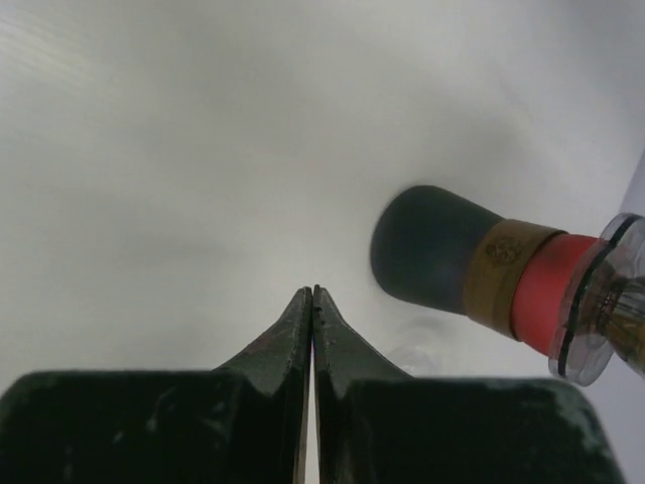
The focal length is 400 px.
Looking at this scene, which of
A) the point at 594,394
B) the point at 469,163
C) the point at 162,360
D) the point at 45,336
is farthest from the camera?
the point at 594,394

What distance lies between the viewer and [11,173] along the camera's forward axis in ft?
0.500

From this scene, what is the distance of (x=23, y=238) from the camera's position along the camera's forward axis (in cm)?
16.0

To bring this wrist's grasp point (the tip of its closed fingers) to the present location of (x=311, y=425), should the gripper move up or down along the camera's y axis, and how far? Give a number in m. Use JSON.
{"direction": "down", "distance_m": 0.021}

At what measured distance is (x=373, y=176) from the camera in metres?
0.265

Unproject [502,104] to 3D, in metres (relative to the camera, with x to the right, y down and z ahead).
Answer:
(0.151, -0.118, 0.328)

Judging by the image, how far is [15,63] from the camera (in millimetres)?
144

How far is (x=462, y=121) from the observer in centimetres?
30.4

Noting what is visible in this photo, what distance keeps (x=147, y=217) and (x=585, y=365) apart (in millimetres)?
223

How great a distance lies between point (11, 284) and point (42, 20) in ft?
0.343

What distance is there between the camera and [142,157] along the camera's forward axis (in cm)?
17.8

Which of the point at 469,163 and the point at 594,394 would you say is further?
the point at 594,394

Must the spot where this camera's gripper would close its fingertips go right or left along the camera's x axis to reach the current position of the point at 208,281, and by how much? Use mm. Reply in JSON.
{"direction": "left", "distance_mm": 58}

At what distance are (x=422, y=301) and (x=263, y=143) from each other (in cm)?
14.8

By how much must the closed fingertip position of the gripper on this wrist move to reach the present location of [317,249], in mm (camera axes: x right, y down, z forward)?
(1, -17, 105)

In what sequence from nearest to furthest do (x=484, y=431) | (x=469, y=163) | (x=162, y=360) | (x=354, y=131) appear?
(x=484, y=431)
(x=162, y=360)
(x=354, y=131)
(x=469, y=163)

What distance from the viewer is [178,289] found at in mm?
206

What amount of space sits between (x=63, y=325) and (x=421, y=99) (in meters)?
0.250

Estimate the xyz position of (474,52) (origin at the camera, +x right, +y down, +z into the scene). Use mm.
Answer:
(113, -143, 290)

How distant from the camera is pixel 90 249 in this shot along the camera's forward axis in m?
0.176

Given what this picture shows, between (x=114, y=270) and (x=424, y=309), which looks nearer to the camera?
(x=114, y=270)

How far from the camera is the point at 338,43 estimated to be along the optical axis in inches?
8.71

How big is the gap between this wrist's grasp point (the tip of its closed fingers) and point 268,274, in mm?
92

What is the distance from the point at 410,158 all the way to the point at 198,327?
0.593 ft

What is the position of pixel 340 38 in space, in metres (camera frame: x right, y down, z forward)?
(0.010, -0.116, 0.221)

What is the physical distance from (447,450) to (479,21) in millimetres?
328
